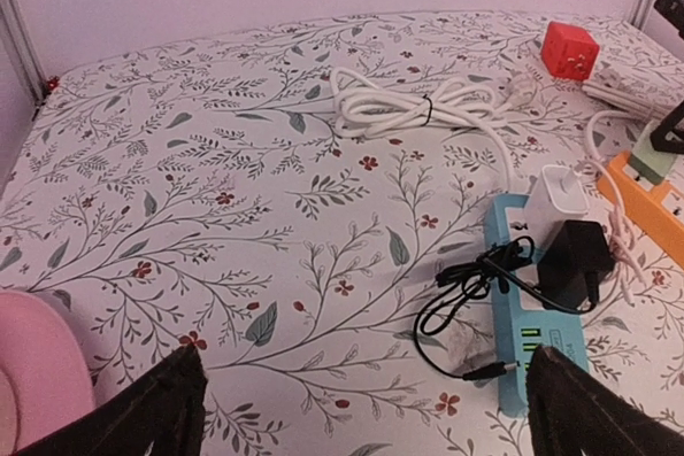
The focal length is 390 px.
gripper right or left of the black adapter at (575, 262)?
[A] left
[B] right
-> A
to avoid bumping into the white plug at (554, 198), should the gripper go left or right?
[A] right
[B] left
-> B
